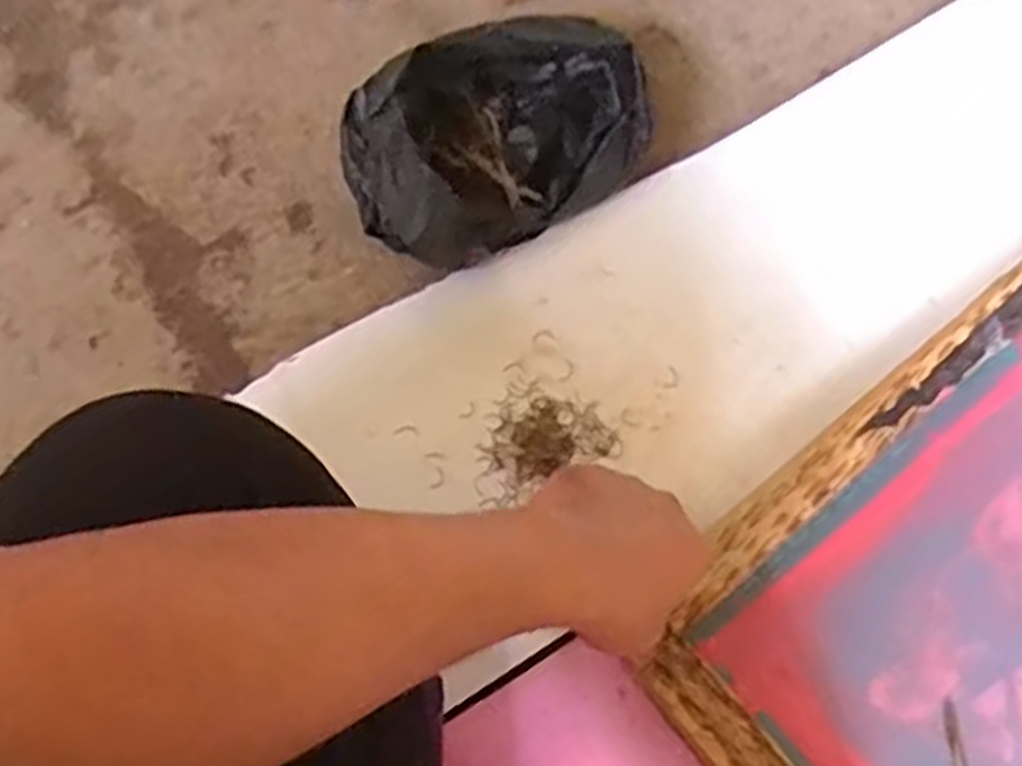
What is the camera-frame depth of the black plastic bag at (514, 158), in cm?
65.0
